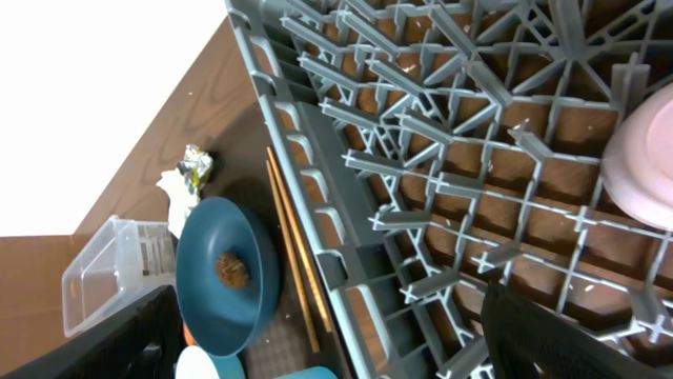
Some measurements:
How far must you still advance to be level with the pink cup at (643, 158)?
Approx. 0.062 m.

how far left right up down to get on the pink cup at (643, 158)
About 0.129 m to the right and 0.024 m up.

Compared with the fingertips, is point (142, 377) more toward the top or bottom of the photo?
Point (142, 377) is nearer the bottom of the photo than the fingertips.

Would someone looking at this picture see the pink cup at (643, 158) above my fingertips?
Yes.

